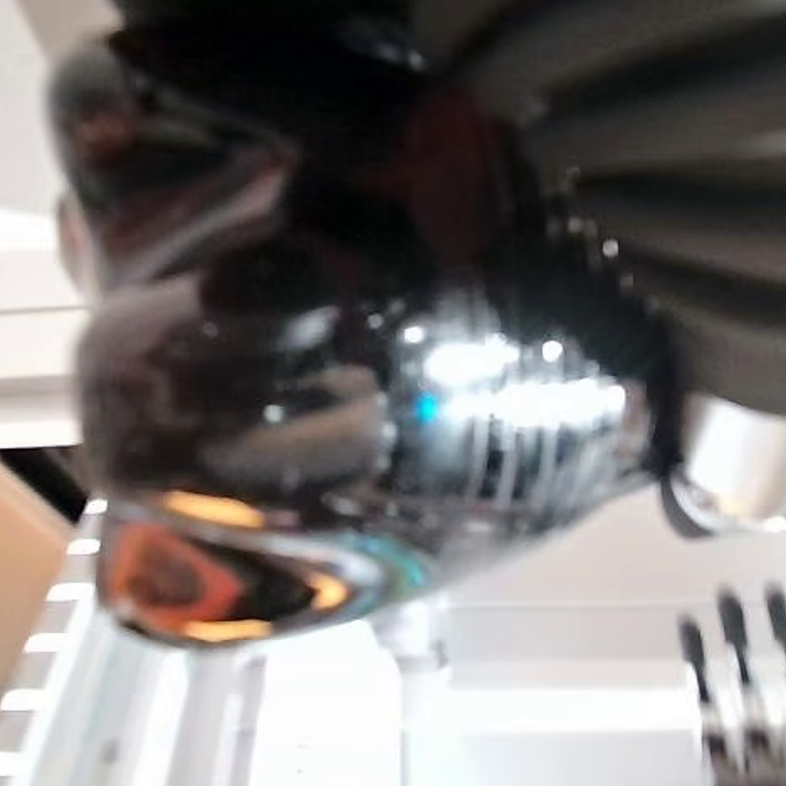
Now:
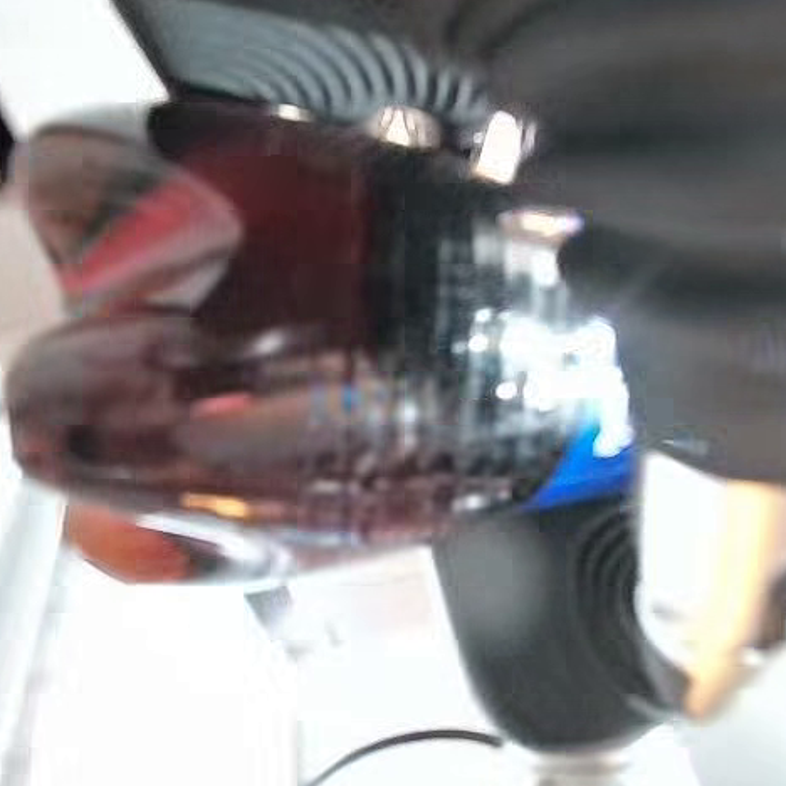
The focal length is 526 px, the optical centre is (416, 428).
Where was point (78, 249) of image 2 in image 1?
moved
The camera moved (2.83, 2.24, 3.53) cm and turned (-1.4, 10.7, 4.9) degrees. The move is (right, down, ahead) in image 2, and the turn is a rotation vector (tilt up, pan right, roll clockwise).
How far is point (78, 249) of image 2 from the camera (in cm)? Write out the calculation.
In image 1: it moved, so can't triangulate
Estimated depth ≈ 7.0 cm
